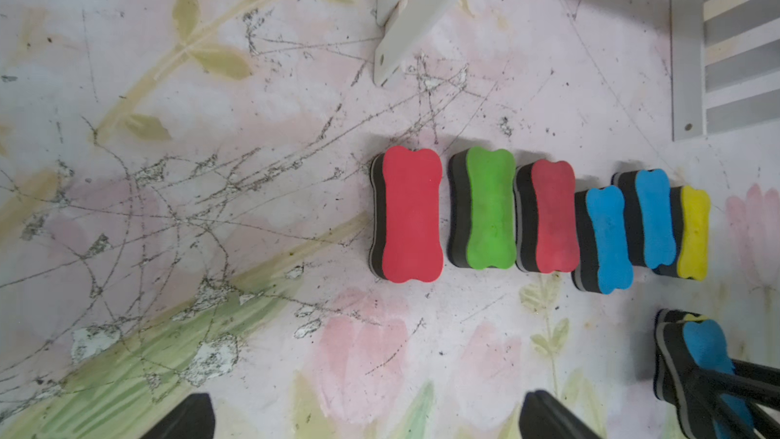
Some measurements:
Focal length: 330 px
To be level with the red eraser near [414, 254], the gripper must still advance 9.4 cm.
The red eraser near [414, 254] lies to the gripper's right.
